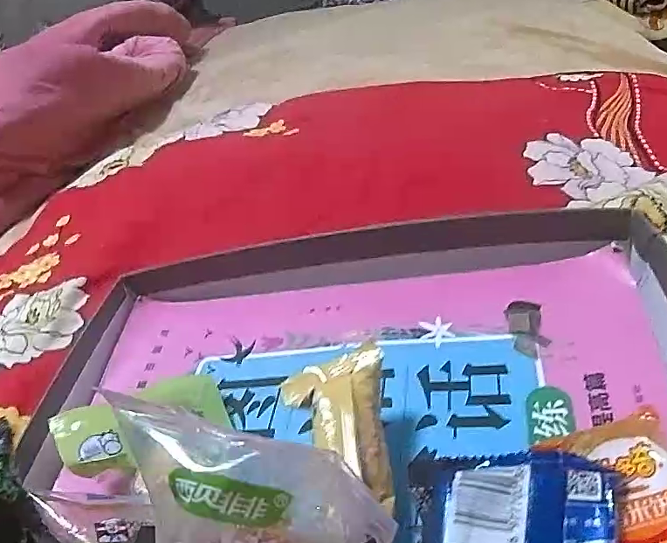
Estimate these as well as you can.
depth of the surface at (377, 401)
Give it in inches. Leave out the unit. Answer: 7.1
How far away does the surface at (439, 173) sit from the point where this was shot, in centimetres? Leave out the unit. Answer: 38.9
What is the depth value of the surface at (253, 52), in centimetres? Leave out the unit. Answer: 113.6
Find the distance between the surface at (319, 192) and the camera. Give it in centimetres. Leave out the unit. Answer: 40.7
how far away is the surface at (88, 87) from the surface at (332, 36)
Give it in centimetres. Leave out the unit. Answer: 52.7
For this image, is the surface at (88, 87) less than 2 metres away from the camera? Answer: Yes
